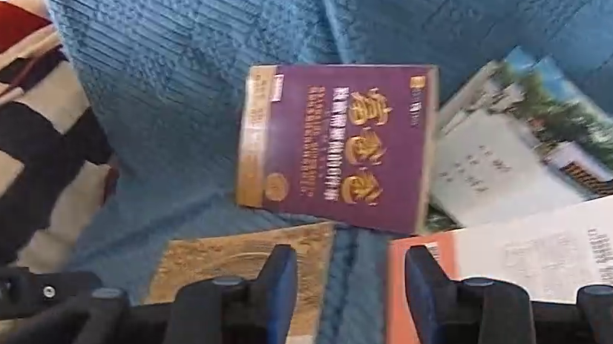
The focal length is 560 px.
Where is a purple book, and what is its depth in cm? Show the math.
Position in the image: (332, 141)
Opposite edges: (329, 218), (344, 65)
Span in pixels = sqrt((344 - 329)^2 + (218 - 65)^2) = 154 px
Actual span: about 14.4 cm
Distance from the camera = focal length * actual span / span in pixels = 560 * 14.4 / 154 = 52.4 cm
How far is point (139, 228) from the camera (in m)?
0.584
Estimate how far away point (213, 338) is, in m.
0.076
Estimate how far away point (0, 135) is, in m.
0.563
